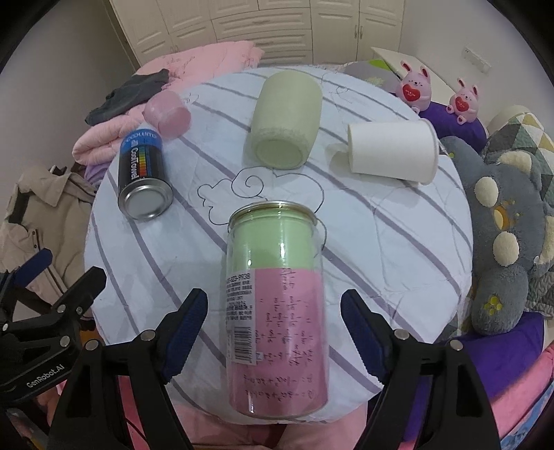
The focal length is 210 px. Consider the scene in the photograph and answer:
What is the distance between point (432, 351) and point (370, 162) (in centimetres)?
16.9

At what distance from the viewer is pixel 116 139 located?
706mm

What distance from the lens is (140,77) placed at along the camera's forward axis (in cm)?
75.1

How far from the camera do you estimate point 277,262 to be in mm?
120

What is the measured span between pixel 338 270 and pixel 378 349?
0.351 feet

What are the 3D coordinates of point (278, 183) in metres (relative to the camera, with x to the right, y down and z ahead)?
(0.005, -0.056, 0.217)

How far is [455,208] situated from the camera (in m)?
0.180

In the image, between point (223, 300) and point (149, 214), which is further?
point (149, 214)

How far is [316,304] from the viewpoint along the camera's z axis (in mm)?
117

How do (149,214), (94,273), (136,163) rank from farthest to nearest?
(149,214) → (136,163) → (94,273)

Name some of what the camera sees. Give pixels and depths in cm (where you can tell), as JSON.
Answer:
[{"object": "black-and-blue CoolTowel can", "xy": [142, 172], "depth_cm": 17.9}, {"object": "pale green cup", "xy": [284, 120], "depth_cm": 17.9}, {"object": "grey plush toy", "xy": [506, 235]}, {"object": "pink cup", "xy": [166, 114], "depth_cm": 23.3}, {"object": "striped round cushion", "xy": [398, 224], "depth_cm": 18.1}, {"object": "white paper cup", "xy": [391, 152], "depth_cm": 16.3}]

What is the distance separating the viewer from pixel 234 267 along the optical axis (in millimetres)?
129

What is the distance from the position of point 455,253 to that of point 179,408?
0.312 meters

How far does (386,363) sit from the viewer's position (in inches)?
2.42

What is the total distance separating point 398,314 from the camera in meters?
0.151

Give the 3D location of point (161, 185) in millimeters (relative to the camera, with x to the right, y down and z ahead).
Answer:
(-114, -54, 194)

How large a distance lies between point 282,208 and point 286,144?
8.6 cm

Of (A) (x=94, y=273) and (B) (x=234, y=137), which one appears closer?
(A) (x=94, y=273)
